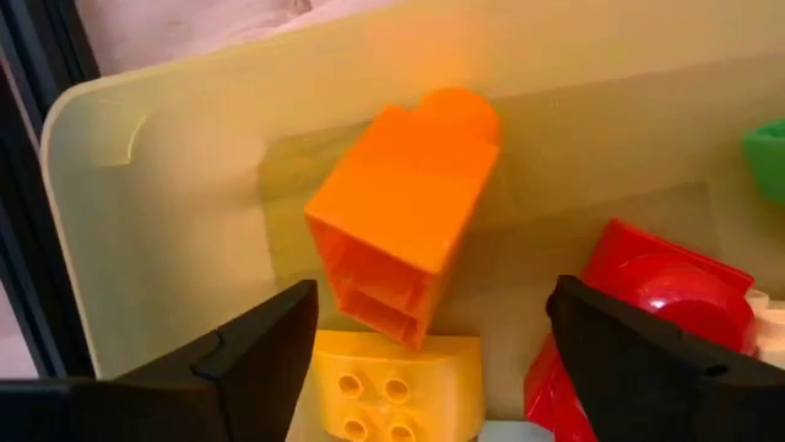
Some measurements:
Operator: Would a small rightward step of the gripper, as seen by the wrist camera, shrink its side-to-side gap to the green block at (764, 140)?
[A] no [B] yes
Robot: B
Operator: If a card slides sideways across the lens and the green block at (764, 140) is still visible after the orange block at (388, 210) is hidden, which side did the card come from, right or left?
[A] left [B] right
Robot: A
